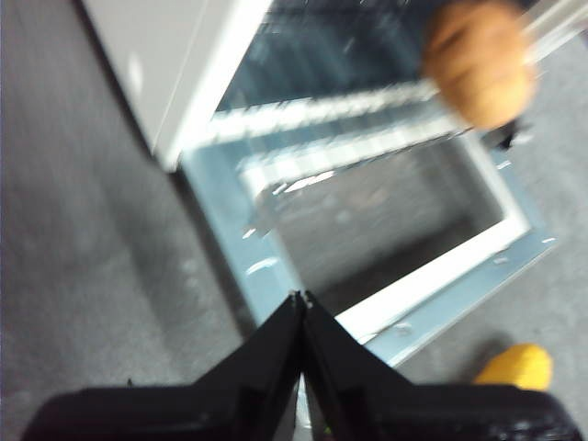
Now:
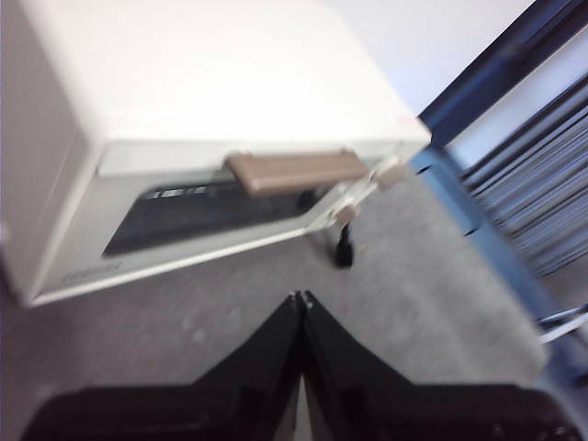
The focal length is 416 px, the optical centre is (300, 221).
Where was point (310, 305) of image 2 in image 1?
on the gripper
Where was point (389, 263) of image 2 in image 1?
[547, 148]
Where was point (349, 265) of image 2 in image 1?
[504, 147]
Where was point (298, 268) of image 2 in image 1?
[446, 147]
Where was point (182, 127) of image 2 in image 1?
out of view
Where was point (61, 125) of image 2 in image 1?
out of view
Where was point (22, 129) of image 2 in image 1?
out of view
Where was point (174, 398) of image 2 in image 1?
on the gripper
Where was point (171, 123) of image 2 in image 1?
out of view
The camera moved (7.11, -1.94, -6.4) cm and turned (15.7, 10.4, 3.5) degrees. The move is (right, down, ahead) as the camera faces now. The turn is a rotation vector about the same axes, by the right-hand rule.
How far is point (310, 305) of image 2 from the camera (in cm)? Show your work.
In image 1: it moves with the camera, so can't triangulate
Estimated depth ≈ 11.8 cm
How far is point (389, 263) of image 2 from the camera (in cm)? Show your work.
In image 1: (547, 148)
Lens distortion: small
Without the rotation = (547, 148) rotated by (-15.7, -10.4, -3.5) degrees = (450, 253)
Disparity in x = 450 − 389 = 61 px
Pixels from centre = 450 − 300 = 150 px
Depth = (focal length × move right − pixels from centre × move ahead) / disparity = (416 × 7.11 − 150 × (-6.4)) / 61 = (2957.76 − (-960)) / 61 = 3917.76 / 61 = 64.2 cm
